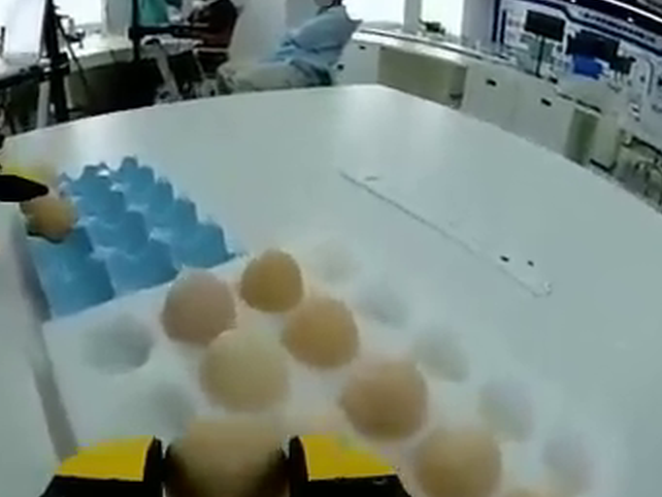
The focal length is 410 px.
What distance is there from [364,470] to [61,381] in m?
0.171

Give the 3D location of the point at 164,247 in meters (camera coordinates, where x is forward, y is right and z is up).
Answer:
(0.281, -0.121, 0.001)

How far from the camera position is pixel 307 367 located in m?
0.210

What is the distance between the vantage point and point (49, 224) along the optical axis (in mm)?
262

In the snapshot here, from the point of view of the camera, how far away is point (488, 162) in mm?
674

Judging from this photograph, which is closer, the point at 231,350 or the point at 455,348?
the point at 231,350

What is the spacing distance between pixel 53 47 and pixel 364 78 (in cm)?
272.0

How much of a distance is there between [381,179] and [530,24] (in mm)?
5726

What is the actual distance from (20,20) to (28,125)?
161.6 cm

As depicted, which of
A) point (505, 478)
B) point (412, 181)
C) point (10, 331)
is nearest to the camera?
point (505, 478)

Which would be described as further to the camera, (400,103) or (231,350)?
(400,103)

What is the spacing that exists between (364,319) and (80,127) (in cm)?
63.9

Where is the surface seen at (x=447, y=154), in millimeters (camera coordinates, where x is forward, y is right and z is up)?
(666, 204, 156)

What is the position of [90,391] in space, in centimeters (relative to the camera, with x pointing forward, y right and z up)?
(17.3, -11.9, -7.5)

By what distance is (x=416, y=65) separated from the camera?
10.057 ft

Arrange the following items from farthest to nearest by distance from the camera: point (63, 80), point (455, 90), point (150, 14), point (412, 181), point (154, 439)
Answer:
point (455, 90), point (150, 14), point (63, 80), point (412, 181), point (154, 439)

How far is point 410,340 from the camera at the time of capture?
9.52 inches

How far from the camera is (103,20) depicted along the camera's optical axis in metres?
3.297

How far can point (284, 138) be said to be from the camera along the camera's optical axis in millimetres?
615

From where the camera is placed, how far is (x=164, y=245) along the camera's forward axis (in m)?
0.281

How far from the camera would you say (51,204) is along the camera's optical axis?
26.8 cm

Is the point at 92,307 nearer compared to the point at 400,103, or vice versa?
the point at 92,307

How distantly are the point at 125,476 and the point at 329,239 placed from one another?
0.259 metres
